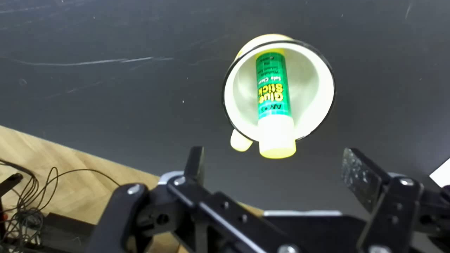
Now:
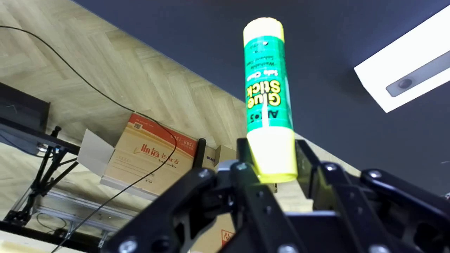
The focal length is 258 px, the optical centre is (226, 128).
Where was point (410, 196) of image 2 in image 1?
on the gripper
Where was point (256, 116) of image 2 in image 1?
moved
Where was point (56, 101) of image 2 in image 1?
hidden
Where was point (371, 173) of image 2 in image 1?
on the gripper
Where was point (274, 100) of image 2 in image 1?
moved
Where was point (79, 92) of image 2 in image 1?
hidden
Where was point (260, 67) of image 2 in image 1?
moved
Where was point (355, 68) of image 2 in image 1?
[431, 175]
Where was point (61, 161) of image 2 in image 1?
out of view
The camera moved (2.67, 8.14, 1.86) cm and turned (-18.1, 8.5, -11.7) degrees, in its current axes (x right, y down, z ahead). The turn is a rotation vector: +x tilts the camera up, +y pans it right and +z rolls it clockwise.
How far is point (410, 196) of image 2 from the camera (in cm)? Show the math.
Match in image 1: it moves with the camera, so can't triangulate
Depth ≈ 10.4 cm
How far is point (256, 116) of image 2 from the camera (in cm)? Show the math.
Match in image 1: it moved, so can't triangulate
Depth ≈ 16.2 cm
